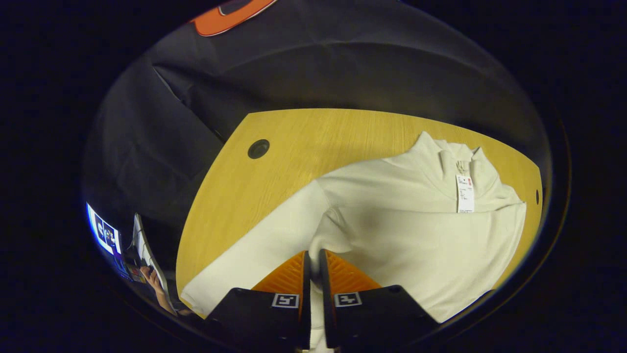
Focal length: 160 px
the surface at (306, 123) distance from lens: 32 cm
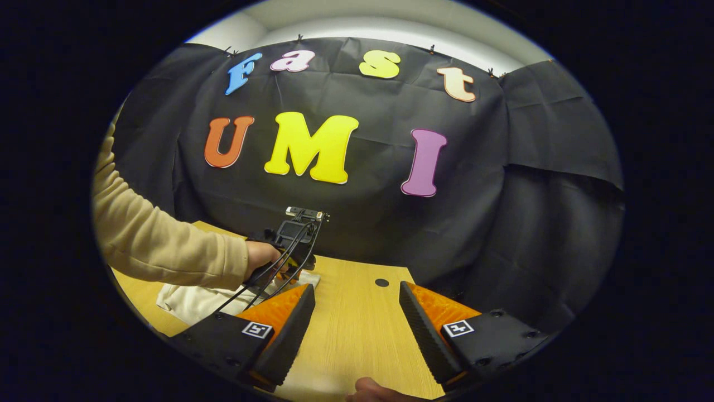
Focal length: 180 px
the surface at (448, 221) distance from lens: 73 cm
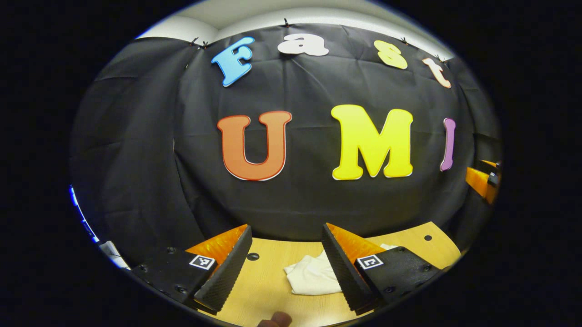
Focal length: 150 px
the surface at (294, 255) distance from lens: 42 cm
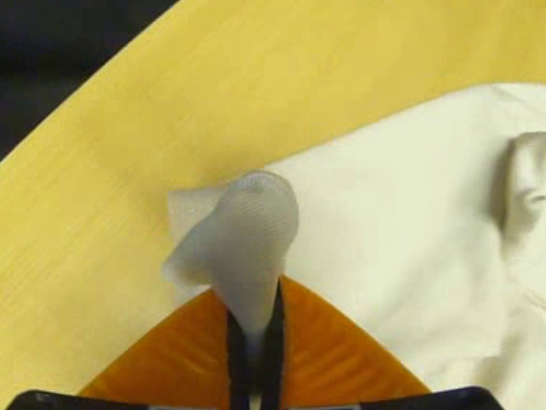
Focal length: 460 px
the cream long-sleeved knit garment at (435, 259) distance from lens: 30 cm
